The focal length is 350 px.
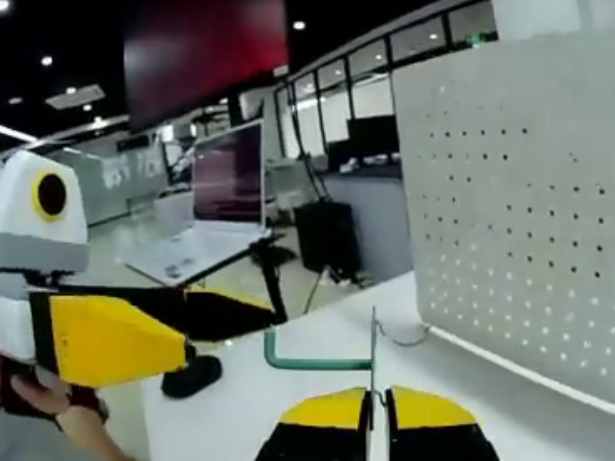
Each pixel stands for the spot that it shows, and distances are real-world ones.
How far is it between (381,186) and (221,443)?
2153 millimetres

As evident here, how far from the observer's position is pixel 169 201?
3868 millimetres

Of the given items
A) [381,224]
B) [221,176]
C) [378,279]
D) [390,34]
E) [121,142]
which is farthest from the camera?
[121,142]

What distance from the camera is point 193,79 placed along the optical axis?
68.9 cm

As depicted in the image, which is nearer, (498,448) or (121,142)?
(498,448)

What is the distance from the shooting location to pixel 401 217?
7.376 feet

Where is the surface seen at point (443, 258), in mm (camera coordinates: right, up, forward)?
(173, -36, 427)

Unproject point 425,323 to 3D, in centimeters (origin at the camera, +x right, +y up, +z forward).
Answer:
(17.7, -14.5, 50.8)

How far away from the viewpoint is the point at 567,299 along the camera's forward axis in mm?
269

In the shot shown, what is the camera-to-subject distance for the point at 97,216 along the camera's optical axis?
17.401 ft

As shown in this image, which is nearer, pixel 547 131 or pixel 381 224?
pixel 547 131

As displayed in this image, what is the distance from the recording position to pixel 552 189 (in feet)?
0.859

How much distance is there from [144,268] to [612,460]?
864mm

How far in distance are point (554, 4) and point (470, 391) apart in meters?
2.650

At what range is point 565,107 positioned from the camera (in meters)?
0.226

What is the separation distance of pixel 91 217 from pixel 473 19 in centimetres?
626.2

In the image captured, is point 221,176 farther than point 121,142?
No

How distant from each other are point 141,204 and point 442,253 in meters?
6.019

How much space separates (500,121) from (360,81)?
16.636 ft

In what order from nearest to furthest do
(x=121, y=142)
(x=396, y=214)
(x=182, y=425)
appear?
(x=182, y=425) < (x=396, y=214) < (x=121, y=142)

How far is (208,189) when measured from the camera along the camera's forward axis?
3.001 feet

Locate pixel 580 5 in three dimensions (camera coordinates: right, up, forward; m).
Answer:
(1.802, 1.610, 1.521)

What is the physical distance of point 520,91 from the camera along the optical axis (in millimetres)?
262
